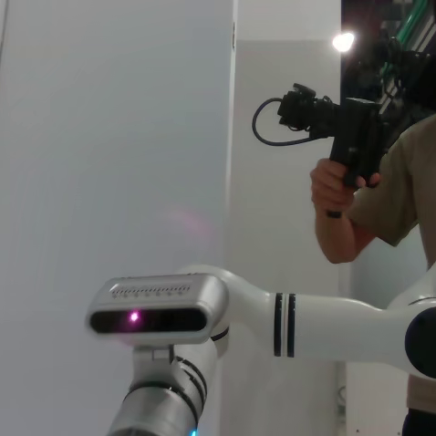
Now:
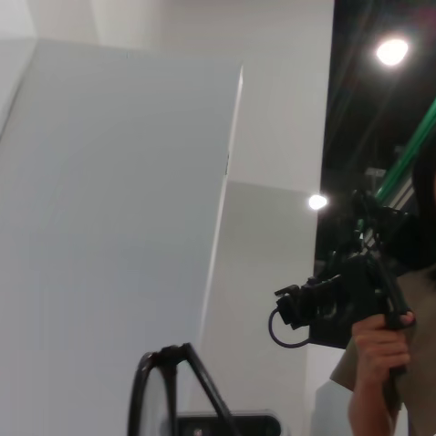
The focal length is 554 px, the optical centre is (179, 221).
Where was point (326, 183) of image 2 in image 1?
[348, 22]
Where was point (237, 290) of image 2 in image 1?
[264, 153]
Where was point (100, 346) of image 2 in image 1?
[134, 236]
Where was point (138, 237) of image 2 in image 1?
[153, 128]
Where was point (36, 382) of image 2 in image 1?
[81, 275]
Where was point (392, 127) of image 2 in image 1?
out of view
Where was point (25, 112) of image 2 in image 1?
[19, 11]
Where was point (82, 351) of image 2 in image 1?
[118, 243]
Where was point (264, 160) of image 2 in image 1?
[279, 10]
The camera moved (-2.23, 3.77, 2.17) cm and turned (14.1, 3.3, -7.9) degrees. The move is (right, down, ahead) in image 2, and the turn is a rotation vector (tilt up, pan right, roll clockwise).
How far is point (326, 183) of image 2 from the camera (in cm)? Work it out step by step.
Match in image 1: (348, 22)
Lens distortion: small
Corrected for the turn = (348, 22) rotated by (-14.1, -3.3, 7.9) degrees = (321, 189)
Disparity in y = 189 - 183 = 6 px, too small to triangulate
Depth by eye ~ 488.7 cm
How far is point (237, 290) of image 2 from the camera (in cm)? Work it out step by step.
Match in image 1: (264, 153)
Lens distortion: small
Corrected for the turn = (264, 153) rotated by (-14.1, -3.3, 7.9) degrees = (231, 300)
Disparity in y = 300 - 290 = 10 px
Pixels from centre = 300 - 221 = 79 px
Depth = (focal length * move down - pixels from centre * move ahead) / disparity = (554 * 3.77 - 79 * 2.17) / 10 = (2088.58 - 171.43) / 10 = 1917.15 / 10 = 191.7 cm
